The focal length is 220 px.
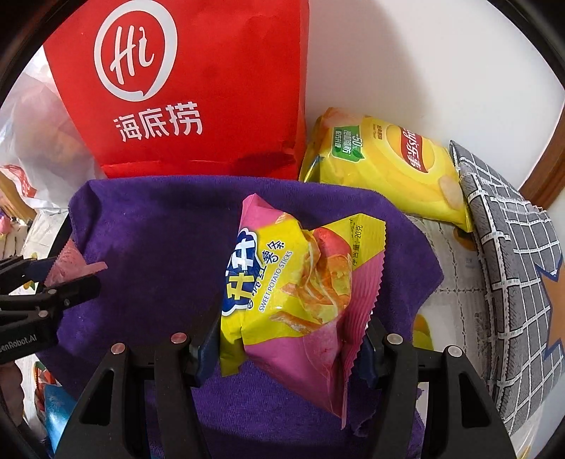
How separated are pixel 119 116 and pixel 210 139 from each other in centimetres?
9.0

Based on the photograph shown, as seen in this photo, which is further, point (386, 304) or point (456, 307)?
point (456, 307)

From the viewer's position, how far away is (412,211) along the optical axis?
0.574 ft

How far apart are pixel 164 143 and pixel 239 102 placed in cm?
7.6

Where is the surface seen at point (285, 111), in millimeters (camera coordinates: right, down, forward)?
(-1, -78, 115)

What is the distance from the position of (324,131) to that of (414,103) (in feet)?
0.448

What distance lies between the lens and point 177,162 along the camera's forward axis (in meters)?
0.159

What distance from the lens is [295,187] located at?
0.159 meters

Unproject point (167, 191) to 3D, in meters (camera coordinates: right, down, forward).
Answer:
(-0.109, -0.045, 0.173)

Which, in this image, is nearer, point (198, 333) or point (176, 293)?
point (198, 333)

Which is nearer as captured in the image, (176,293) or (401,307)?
(401,307)

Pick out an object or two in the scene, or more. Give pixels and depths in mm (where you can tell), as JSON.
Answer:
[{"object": "grey checked cloth", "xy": [512, 268]}, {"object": "yellow chips bag", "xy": [385, 166], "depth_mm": 166}]

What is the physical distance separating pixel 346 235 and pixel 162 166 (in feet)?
0.550

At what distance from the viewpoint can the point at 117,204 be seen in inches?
7.31

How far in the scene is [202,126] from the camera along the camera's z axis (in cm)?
12.7

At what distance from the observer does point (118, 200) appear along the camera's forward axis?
0.183 m

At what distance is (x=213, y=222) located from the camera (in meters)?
0.179

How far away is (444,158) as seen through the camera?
181 mm
